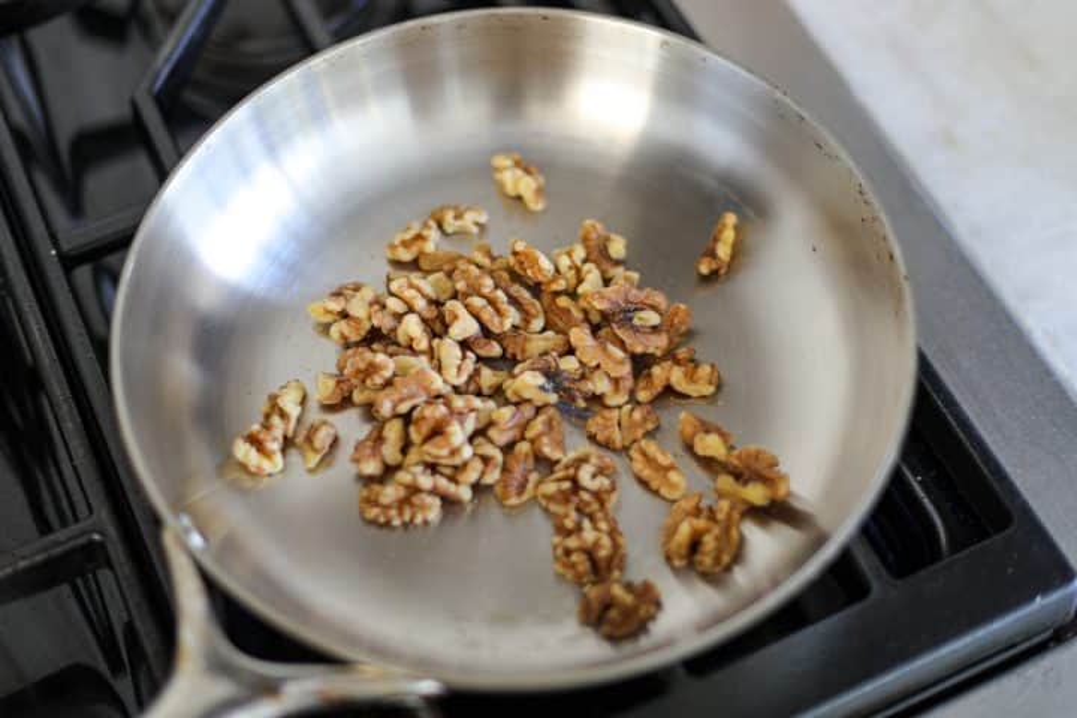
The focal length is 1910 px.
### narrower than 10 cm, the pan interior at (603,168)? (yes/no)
no

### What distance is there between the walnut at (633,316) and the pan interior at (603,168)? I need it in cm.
roughly 7.5 cm

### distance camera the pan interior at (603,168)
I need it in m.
roughly 0.686 m

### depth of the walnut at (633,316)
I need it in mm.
roughly 635 mm

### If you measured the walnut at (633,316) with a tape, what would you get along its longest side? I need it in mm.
roughly 30 mm

